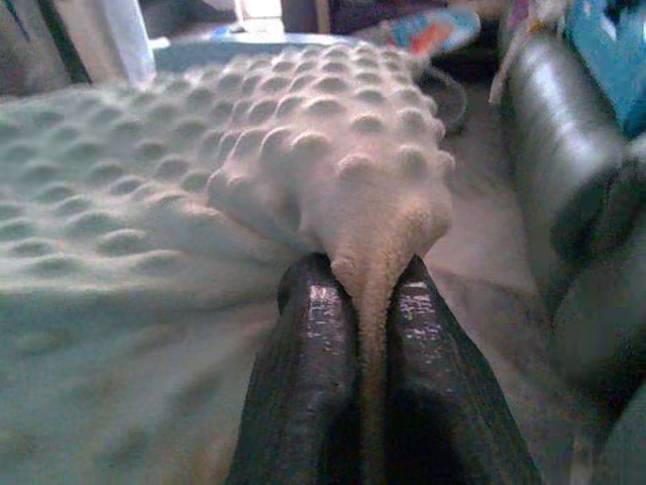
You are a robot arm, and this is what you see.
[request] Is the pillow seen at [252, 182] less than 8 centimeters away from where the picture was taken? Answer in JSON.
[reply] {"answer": false}
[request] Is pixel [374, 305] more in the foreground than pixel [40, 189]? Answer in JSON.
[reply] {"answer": true}
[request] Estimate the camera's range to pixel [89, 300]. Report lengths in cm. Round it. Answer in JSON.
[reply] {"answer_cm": 9}
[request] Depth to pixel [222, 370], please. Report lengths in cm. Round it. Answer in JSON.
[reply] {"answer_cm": 9}
